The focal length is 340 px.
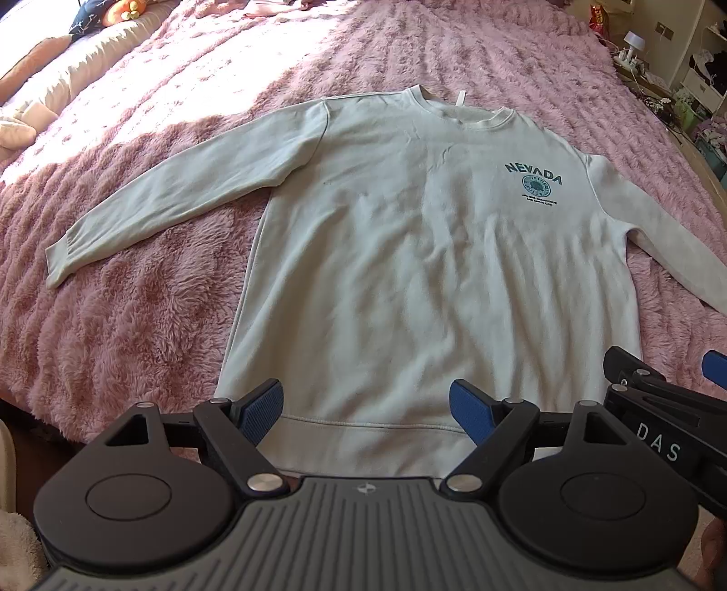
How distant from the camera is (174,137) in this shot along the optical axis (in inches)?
18.34

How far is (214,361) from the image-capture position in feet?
0.99

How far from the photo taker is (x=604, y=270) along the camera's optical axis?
366mm

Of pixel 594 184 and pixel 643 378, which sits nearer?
pixel 643 378

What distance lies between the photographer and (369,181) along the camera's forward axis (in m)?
0.42

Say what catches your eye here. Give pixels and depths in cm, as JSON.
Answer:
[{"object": "pale grey-white sweatshirt", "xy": [409, 255], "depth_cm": 36.3}]

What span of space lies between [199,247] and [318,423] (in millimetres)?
239

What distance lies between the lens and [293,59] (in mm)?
621

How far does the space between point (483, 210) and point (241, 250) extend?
297 mm

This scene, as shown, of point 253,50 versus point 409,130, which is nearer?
point 409,130

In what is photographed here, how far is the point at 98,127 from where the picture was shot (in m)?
0.50

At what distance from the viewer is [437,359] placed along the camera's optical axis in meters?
0.31

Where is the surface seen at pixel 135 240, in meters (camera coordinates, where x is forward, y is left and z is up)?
(0.358, 0.293, 0.081)

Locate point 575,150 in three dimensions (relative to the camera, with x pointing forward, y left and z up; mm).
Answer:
(479, -378, 274)

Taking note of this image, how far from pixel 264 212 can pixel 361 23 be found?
863 mm

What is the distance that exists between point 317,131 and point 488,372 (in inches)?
15.46

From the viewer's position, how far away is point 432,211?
396 mm

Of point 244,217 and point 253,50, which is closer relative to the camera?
point 244,217
